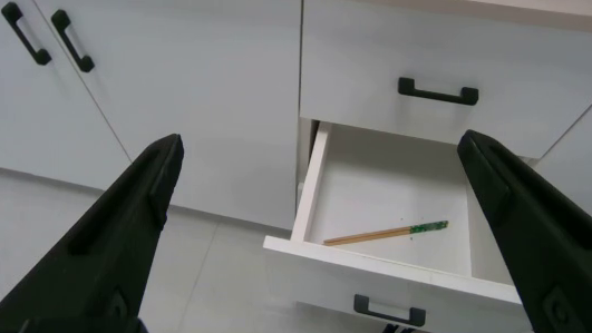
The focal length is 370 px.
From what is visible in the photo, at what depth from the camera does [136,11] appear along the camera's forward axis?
1.652 ft

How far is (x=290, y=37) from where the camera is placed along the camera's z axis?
47.7cm

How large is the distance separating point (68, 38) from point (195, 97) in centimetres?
21.0

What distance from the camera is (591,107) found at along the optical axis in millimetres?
447

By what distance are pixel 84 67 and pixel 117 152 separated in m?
0.276

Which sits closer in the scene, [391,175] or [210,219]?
[391,175]

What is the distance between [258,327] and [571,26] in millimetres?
833

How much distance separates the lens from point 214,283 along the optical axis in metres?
0.935

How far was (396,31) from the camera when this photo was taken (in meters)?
0.429

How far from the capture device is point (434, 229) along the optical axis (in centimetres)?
67.3

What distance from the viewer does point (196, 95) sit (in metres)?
0.613

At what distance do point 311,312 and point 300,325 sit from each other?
4.3 centimetres

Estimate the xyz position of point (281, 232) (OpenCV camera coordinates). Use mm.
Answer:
(-39, 183, 1009)

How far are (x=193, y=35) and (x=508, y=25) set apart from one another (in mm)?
402

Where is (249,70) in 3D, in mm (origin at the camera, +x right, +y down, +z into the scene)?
(-70, -145, 542)

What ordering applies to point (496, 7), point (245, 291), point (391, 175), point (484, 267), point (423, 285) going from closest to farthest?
point (496, 7) → point (423, 285) → point (484, 267) → point (391, 175) → point (245, 291)

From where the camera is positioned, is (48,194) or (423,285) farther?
(48,194)

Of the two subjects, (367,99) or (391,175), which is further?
(391,175)

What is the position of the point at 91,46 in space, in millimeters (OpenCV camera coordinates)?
(-332, -196, 581)

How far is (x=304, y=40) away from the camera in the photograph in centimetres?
47.6

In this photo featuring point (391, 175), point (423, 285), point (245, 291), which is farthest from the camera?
point (245, 291)

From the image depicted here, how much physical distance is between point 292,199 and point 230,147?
0.195m

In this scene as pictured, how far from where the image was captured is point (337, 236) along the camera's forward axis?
0.665 metres
